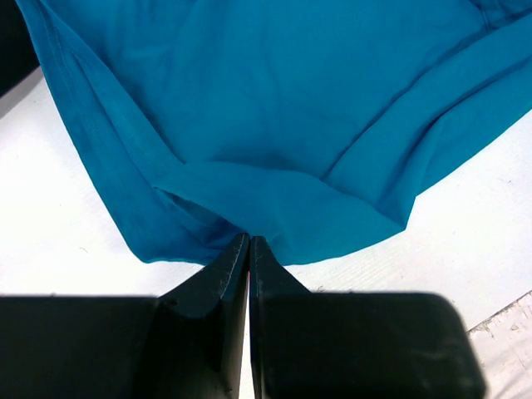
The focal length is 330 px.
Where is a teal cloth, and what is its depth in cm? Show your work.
Position in the image: (293, 122)
Endpoints: (68, 132), (502, 132)
Size in the image = 502 − 68 = 434 px
Physical size ≈ 36.8 cm
Depth = focal length × physical size ÷ size in the image = 330 × 36.8 ÷ 434 = 28.0 cm
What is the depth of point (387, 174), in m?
0.29
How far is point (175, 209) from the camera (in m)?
0.28
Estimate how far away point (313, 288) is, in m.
0.32
